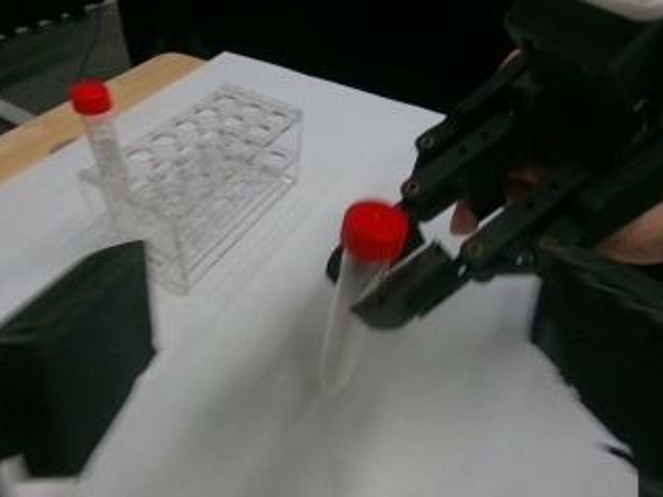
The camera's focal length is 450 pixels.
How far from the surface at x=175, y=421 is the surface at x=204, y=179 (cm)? 15.0 cm
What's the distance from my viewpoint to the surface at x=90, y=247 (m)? 0.328 m
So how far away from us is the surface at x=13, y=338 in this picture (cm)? 5.9 cm
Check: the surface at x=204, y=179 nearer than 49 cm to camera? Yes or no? yes
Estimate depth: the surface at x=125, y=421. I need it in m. 0.242 m
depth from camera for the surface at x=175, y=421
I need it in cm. 24.6 cm
